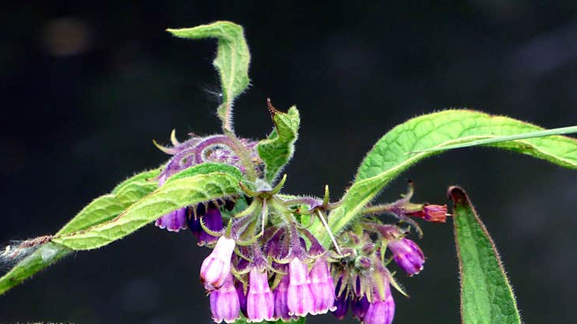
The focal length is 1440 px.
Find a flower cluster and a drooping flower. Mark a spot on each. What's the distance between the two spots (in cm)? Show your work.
Flower cluster: at (288, 248), depth ≈ 35.2 cm
Drooping flower: at (322, 287), depth ≈ 35.4 cm
Difference in the image plane ≈ 1.3 cm
Depth difference = 35.4 - 35.2 = 0.2 cm
Straight-line distance = sqrt(difference in the image plane^2 + depth difference^2) = sqrt(1.3^2 + 0.2^2) = 1.3 cm
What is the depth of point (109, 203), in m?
0.38
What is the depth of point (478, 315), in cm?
37.2
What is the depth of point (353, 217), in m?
0.37
